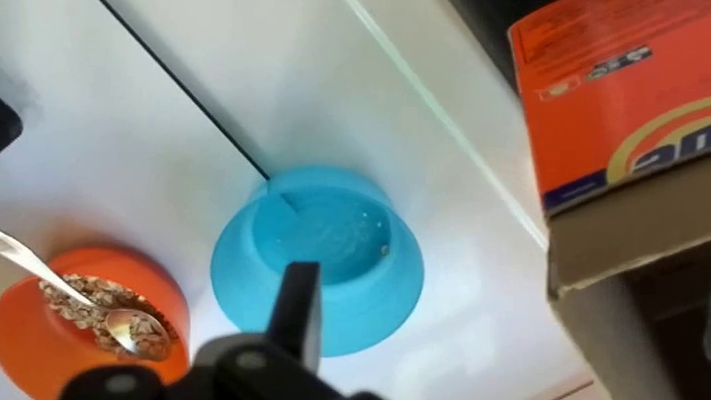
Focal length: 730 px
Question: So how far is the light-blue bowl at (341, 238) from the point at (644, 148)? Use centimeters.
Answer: about 25.2 centimeters

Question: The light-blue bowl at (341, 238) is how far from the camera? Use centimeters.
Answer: about 45.4 centimeters

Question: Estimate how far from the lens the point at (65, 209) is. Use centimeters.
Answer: about 45.1 centimeters

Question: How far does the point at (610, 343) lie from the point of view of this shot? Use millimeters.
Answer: about 244 millimeters

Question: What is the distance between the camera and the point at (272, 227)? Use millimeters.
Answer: about 448 millimeters

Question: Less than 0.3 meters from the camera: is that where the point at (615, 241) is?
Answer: yep

